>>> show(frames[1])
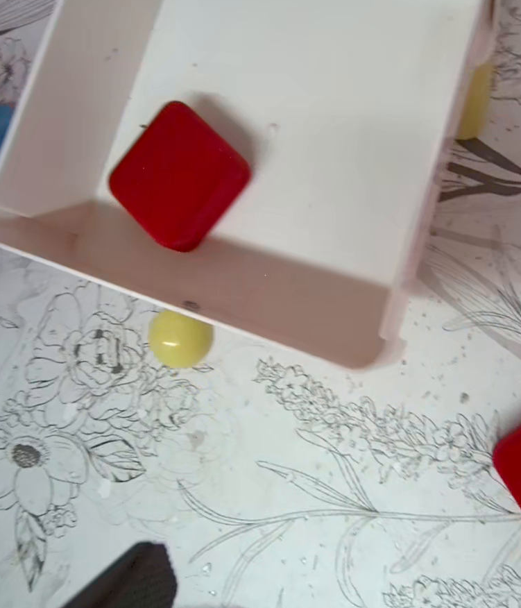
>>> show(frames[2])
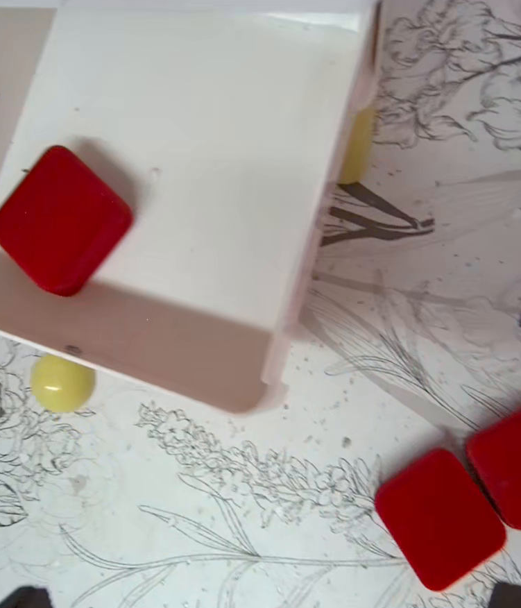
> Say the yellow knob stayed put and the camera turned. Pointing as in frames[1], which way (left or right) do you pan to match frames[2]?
right
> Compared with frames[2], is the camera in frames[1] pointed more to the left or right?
left
